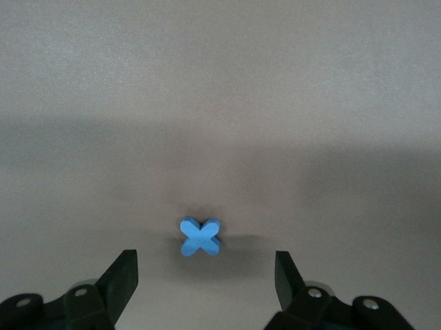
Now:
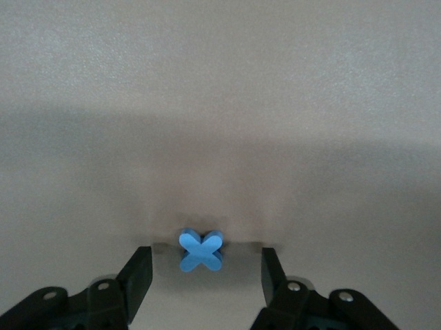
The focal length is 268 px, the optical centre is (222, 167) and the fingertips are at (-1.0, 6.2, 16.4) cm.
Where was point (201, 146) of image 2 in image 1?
[199, 141]
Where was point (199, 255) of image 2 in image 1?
[198, 241]
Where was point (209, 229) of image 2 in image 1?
[207, 217]
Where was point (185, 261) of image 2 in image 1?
[186, 246]
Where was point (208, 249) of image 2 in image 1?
[206, 235]
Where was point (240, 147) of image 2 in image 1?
[234, 142]
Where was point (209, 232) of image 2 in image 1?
[207, 220]
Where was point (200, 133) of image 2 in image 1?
[197, 129]
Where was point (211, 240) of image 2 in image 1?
[209, 227]
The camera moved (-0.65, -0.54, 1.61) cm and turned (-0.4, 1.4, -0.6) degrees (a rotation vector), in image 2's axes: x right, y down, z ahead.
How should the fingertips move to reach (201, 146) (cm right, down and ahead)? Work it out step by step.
Same point in image 1: (199, 141)
Lens distortion: small
With the camera's turn undone = (199, 141) rotated by (0.4, -1.4, 0.6) degrees = (193, 139)
Parallax in x = 193 - 201 = -8 px, too small to triangulate
Estimated depth ≈ 14.6 cm
Right of the camera = (x - centre x) · depth / focal length = (201 - 222) · 14.6 / 268 = -1.1 cm
Down from the camera = (y - centre y) · depth / focal length = (146 - 167) · 14.6 / 268 = -1.1 cm
Offset = (right, down, depth) - fingertips = (-1.1, -1.1, 14.6) - (-1.0, 6.2, 16.4) = (-0.1, -7.3, -1.8) cm
If I closed now, would that point be between the fingertips? no
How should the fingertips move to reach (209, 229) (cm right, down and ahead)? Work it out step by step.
Same point in image 1: (207, 217)
Lens distortion: small
With the camera's turn undone = (207, 217) rotated by (0.4, -1.4, 0.6) degrees = (200, 215)
Parallax in y = 215 - 229 = -14 px
Pixels from centre = 215 - 167 = 48 px
Depth = (focal length · move down - pixels from centre · move ahead) / parallax = (268 · (-0.54) - 48 · 1.61) / (-14) = (-144.72 - 77.28) / (-14) = -222 / (-14) = 15.9 cm
Right of the camera = (x - centre x) · depth / focal length = (209 - 222) · 15.9 / 268 = -0.8 cm
Down from the camera = (y - centre y) · depth / focal length = (229 - 167) · 15.9 / 268 = 3.7 cm
Offset = (right, down, depth) - fingertips = (-0.8, 3.7, 15.9) - (-1.0, 6.2, 16.4) = (0.2, -2.5, -0.5) cm
If I closed now, would that point be between the fingertips? no
